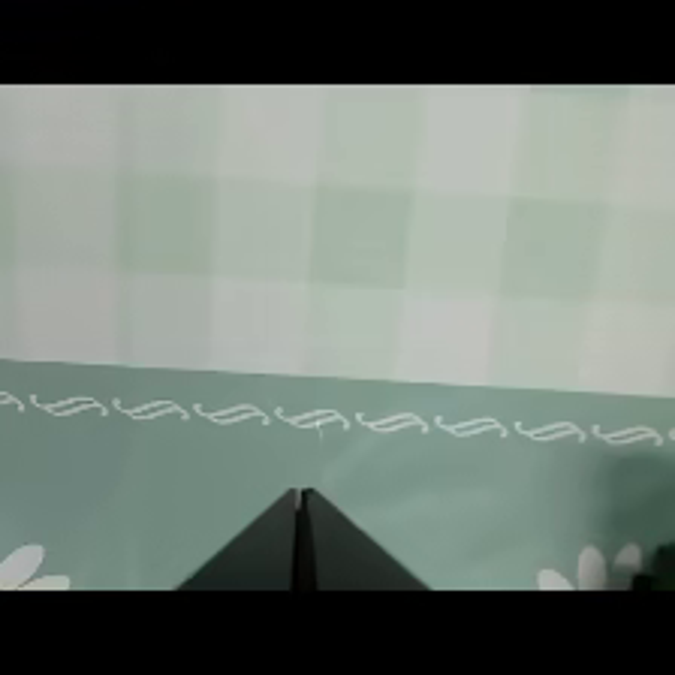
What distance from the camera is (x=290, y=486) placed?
32.8 cm

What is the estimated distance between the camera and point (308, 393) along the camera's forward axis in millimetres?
317

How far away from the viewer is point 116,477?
0.324m

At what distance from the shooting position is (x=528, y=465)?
0.328 meters

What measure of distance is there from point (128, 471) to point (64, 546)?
5.0 centimetres

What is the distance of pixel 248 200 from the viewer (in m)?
0.296

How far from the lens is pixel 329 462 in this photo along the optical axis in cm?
32.5

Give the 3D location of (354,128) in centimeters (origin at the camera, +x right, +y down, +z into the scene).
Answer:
(2.6, -10.4, 29.1)

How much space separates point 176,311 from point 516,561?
205mm

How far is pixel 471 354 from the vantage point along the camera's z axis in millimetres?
315

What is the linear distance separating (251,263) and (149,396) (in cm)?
7.6

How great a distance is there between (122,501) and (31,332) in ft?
0.290

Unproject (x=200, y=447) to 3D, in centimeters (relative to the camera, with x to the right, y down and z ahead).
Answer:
(-4.3, 3.4, 32.1)

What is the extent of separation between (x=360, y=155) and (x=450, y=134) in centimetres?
3.9

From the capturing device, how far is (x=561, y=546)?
0.338 m

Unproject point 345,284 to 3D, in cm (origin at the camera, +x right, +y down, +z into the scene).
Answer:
(2.3, -4.0, 30.6)

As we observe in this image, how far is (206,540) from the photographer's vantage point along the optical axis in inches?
13.13

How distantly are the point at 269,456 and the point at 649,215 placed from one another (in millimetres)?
198
